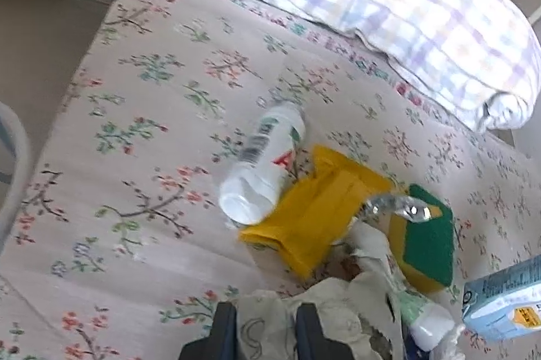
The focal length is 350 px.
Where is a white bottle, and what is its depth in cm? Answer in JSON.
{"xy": [263, 167], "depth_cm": 22.5}
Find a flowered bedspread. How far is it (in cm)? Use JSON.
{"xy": [122, 224], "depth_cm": 20.4}
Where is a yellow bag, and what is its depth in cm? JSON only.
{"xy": [319, 212], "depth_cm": 23.7}
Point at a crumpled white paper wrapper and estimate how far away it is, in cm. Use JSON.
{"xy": [269, 353], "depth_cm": 10.3}
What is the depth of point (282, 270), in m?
0.24
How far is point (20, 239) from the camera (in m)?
0.17
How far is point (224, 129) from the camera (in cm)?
27.0
